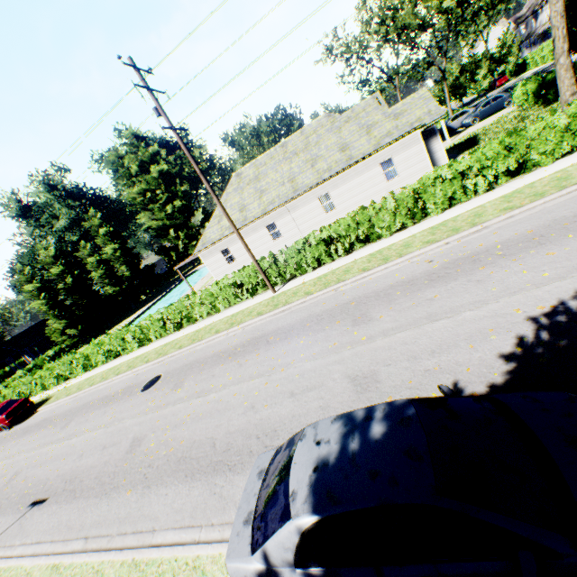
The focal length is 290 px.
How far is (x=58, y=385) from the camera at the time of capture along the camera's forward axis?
79.7 feet

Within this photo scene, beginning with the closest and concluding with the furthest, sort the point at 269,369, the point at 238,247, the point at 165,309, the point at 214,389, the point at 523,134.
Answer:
the point at 269,369, the point at 214,389, the point at 523,134, the point at 165,309, the point at 238,247

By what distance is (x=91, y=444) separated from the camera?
1128cm

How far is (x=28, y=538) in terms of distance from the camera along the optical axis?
8.18m

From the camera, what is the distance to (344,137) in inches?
878

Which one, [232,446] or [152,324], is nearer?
[232,446]

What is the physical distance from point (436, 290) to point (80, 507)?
1186 cm

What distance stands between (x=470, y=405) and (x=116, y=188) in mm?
78931

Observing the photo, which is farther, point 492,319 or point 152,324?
point 152,324

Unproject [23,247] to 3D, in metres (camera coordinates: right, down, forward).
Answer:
(-48.67, -7.54, 53.06)

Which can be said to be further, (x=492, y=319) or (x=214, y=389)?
(x=214, y=389)

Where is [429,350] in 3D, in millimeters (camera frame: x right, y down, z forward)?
(3171, 1388, 6484)

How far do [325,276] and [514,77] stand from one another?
6054 centimetres

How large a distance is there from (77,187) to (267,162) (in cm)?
4924

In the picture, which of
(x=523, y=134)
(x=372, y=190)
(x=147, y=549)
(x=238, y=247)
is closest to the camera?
(x=147, y=549)

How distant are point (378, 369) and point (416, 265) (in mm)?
5012

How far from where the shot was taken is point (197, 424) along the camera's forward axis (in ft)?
28.6

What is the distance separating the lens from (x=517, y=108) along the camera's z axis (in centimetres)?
2530

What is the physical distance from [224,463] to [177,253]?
5191 centimetres

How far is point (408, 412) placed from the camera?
3.60 metres

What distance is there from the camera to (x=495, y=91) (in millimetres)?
48438

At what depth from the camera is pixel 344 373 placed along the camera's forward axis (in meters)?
7.27

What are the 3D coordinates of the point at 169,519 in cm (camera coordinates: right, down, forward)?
(-256, 495, 618)
